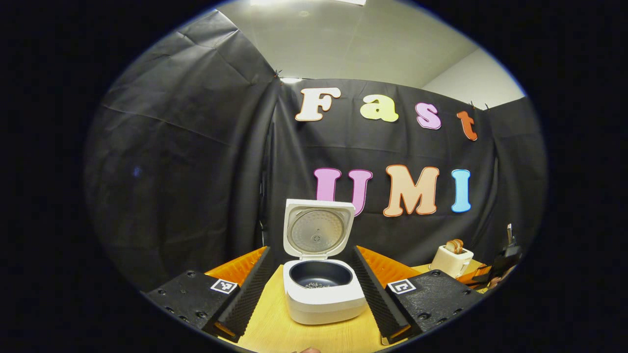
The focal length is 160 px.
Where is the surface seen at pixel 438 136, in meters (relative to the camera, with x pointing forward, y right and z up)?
(0.745, 0.816, 0.311)

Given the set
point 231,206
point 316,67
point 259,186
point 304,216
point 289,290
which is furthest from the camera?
point 316,67

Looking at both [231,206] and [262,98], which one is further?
[262,98]

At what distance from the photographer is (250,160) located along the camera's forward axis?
773mm

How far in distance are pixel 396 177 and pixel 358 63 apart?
1.34 meters

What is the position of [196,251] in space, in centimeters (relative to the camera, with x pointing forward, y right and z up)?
(36.9, -40.2, -28.6)

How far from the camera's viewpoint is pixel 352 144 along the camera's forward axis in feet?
2.83

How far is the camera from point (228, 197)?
593 mm

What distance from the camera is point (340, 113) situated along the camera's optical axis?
2.974 ft

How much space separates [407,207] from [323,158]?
22.81 inches

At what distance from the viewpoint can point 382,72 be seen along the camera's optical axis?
1.13 m

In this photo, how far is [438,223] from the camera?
2.210 ft

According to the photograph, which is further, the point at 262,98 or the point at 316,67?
the point at 316,67

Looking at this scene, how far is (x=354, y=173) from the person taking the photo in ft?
2.75

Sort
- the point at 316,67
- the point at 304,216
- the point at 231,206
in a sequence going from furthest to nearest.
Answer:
the point at 316,67 → the point at 231,206 → the point at 304,216

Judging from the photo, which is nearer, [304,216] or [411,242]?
[304,216]

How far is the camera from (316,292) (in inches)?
11.23

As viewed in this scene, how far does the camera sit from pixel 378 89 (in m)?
0.88

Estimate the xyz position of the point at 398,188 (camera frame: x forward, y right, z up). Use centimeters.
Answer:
(77.4, 46.9, -5.9)

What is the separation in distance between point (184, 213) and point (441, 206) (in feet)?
3.97

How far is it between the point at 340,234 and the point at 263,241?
0.55 meters

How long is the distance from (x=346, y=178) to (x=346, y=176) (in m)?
0.02

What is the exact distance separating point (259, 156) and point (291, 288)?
72.5cm
